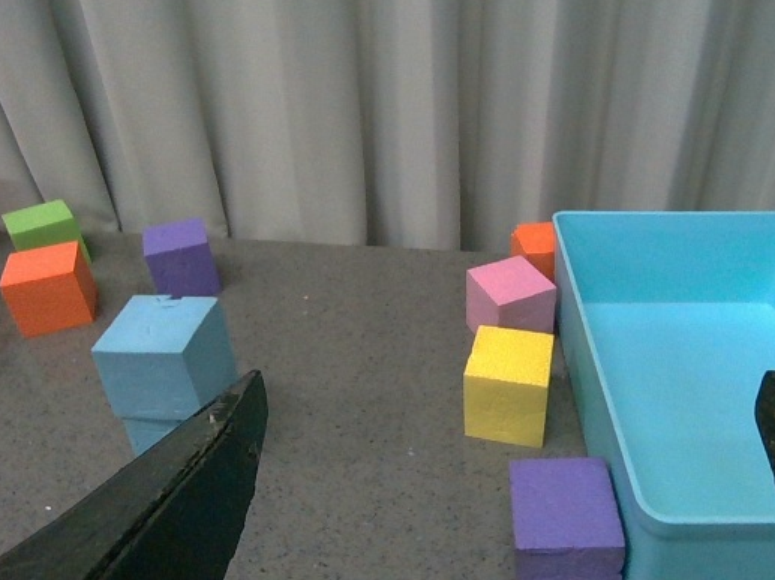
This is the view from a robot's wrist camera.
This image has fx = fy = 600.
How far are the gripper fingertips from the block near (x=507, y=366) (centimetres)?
My estimate: 33.6 cm.

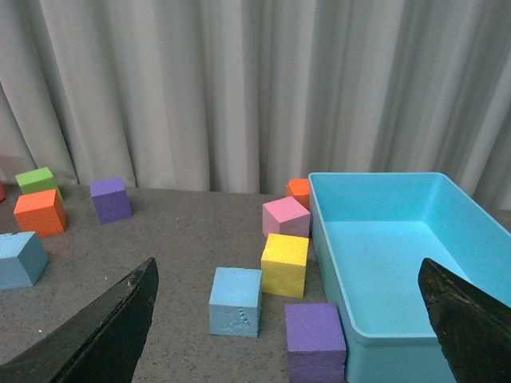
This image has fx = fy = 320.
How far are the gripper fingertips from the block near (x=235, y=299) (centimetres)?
My estimate: 29.7 cm.

